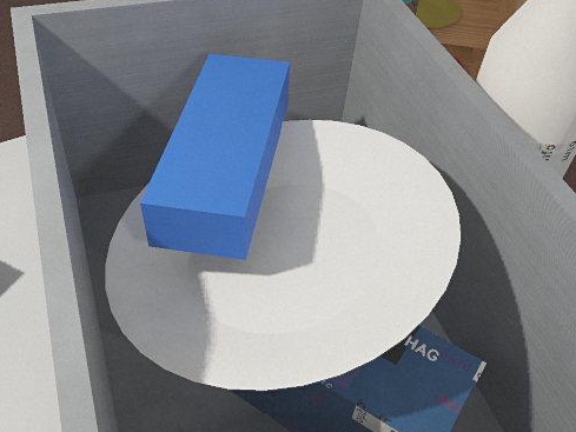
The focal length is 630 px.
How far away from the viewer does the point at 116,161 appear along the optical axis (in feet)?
1.669

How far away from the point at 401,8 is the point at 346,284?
8.09 inches

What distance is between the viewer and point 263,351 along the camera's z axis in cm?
33.1

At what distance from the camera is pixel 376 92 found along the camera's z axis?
488mm

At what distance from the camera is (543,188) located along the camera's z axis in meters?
0.329

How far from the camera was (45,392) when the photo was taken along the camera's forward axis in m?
0.409

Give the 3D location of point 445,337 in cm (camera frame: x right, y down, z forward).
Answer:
(11.4, 8.8, 45.8)

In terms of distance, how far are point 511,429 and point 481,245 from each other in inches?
4.71

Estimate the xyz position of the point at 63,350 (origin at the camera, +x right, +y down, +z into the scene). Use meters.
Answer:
(-0.087, 0.052, 0.242)

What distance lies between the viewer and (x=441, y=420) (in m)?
0.329

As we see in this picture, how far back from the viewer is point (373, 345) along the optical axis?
1.012ft

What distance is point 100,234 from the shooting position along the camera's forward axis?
19.58 inches

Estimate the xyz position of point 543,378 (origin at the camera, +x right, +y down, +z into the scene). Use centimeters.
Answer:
(14.6, 9.3, 36.1)

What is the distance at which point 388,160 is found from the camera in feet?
1.332

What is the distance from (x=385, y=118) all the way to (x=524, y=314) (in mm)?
186
